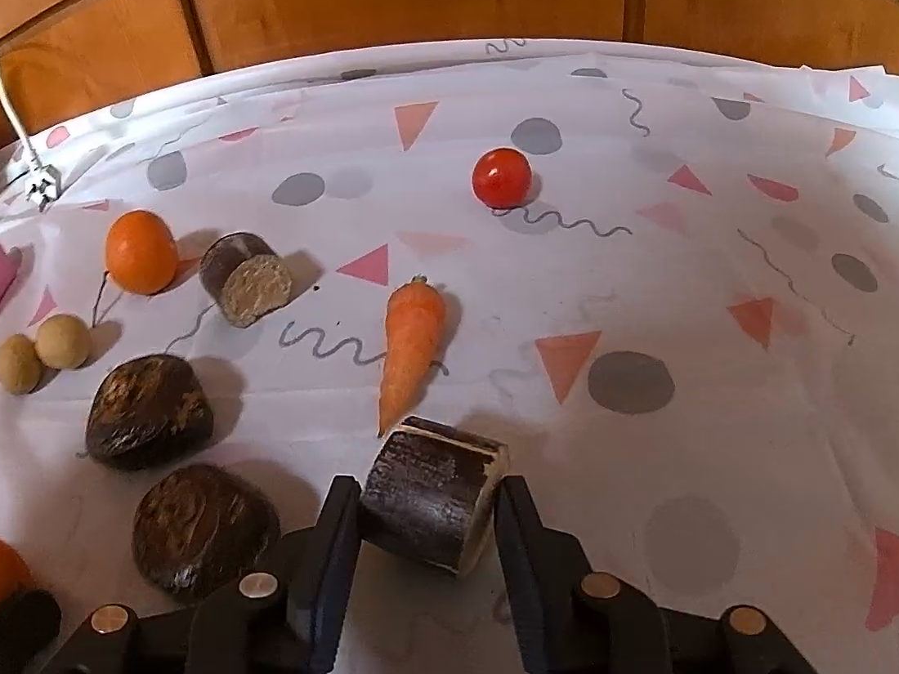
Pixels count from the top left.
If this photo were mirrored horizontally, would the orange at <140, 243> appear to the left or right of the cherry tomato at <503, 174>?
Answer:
right
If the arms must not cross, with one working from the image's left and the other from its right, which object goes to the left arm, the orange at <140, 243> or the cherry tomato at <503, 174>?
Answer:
the orange
